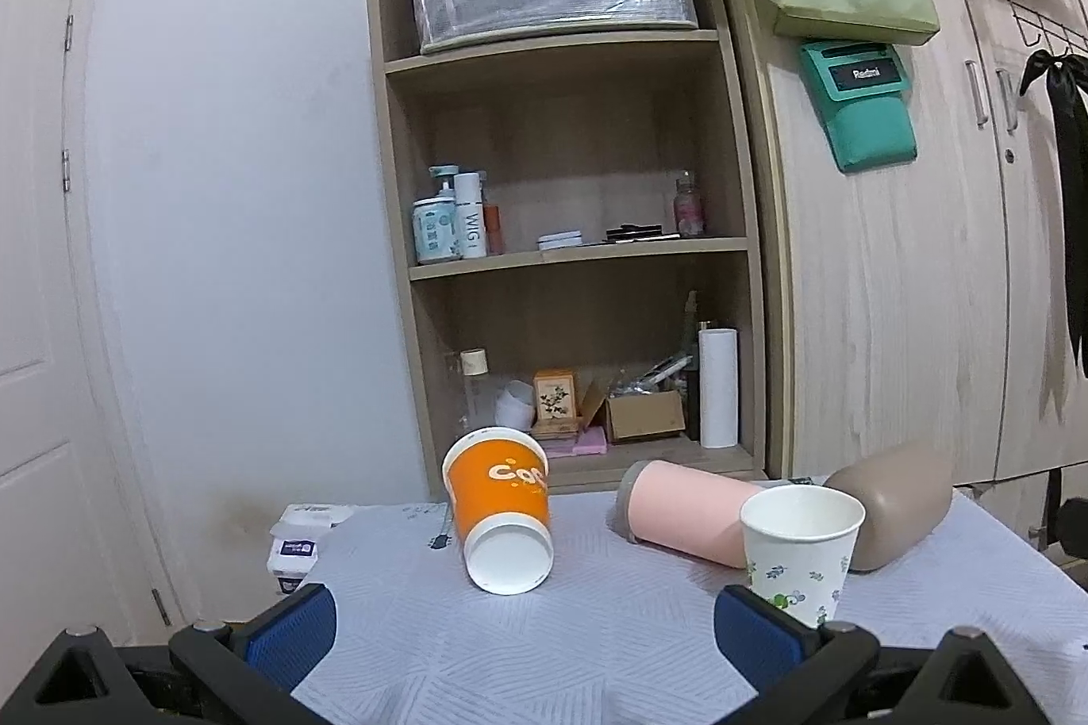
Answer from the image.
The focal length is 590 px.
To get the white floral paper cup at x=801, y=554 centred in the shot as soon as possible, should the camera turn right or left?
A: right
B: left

A: right

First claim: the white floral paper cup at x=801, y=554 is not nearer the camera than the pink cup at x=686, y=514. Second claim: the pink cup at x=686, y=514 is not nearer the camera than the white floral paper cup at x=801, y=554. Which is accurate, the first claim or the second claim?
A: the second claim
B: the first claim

A: the second claim

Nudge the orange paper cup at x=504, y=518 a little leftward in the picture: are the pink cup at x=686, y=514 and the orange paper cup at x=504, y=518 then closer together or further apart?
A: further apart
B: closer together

A: further apart

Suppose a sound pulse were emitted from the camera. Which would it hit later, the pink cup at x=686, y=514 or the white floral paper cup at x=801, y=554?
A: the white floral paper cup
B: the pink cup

B: the pink cup

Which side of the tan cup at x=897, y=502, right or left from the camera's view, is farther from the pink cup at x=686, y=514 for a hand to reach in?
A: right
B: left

A: right

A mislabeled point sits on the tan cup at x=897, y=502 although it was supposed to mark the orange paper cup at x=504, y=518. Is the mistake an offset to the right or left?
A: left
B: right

B: right

